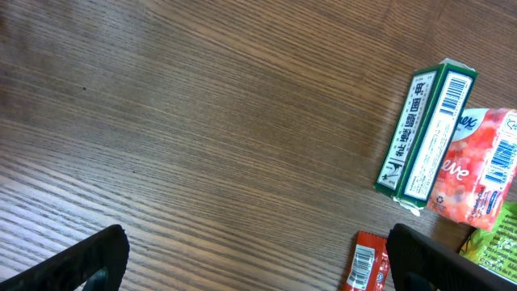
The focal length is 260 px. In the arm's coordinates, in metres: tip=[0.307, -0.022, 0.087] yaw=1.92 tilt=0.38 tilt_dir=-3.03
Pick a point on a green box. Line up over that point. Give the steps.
Green box: pixel (442, 83)
Going straight down, the gripper lands at: (245, 180)
Error right in the image ≈ 0.125 m
Error up in the image ≈ 0.067 m
Image right, in the arm's axes = (cos(yaw), sin(yaw)) = (cos(1.92), sin(1.92)) = (-0.342, 0.940)
Image up, in the arm's axes = (-sin(yaw), cos(yaw)) = (-0.940, -0.342)
Move = error right · image right + error up · image up = 0.125 · (-0.342, 0.940) + 0.067 · (-0.940, -0.342) = (-0.106, 0.095) m
New position = tip + move = (0.307, -0.022) + (-0.106, 0.095) = (0.201, 0.073) m
Distance to move = √((-0.106)² + 0.095²) = 0.142 m
Lined up before moving (within 0.02 m)? 0.142 ≥ 0.02, so no
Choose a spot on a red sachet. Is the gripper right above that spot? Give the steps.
Red sachet: pixel (370, 263)
Going straight down, the gripper lands at: (245, 180)
Error right in the image ≈ 0.098 m
Error up in the image ≈ -0.068 m
Image right, in the arm's axes = (cos(yaw), sin(yaw)) = (cos(1.92), sin(1.92)) = (-0.342, 0.940)
Image up, in the arm's axes = (-sin(yaw), cos(yaw)) = (-0.940, -0.342)
Move = error right · image right + error up · image up = 0.098 · (-0.342, 0.940) + (-0.068) · (-0.940, -0.342) = (0.030, 0.115) m
New position = tip + move = (0.307, -0.022) + (0.030, 0.115) = (0.337, 0.093) m
Distance to move = √(0.030² + 0.115²) = 0.119 m
Lined up (within 0.02 m)? 0.119 ≥ 0.02, so no
